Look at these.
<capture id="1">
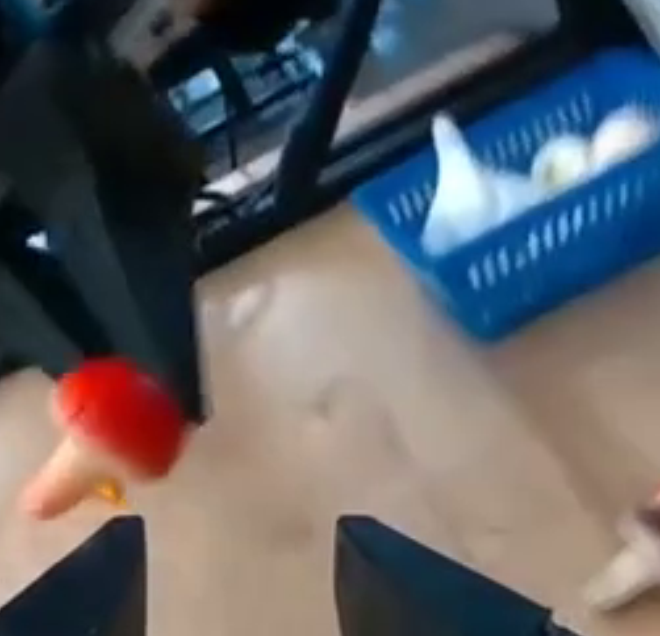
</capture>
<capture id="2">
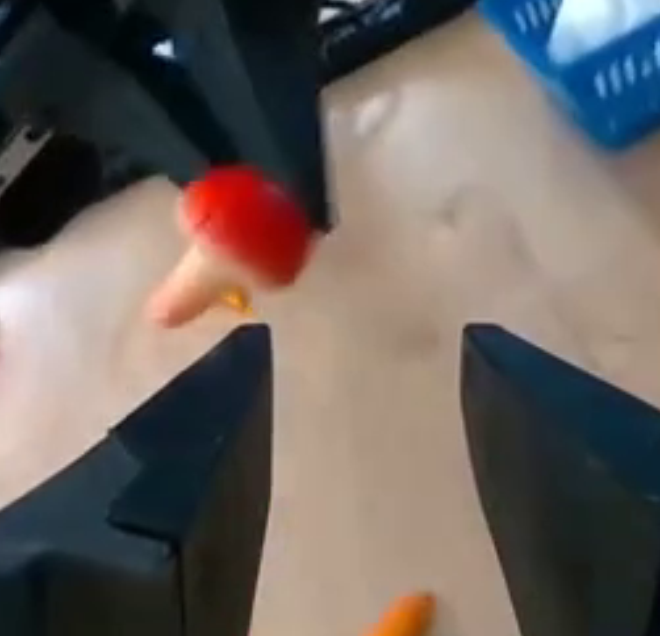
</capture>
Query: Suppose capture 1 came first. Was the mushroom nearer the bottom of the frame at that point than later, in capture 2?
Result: yes
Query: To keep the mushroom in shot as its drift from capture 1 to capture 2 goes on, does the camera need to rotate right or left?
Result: right
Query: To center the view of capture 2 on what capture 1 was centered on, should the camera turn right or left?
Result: right
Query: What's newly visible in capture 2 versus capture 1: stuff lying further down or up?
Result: down
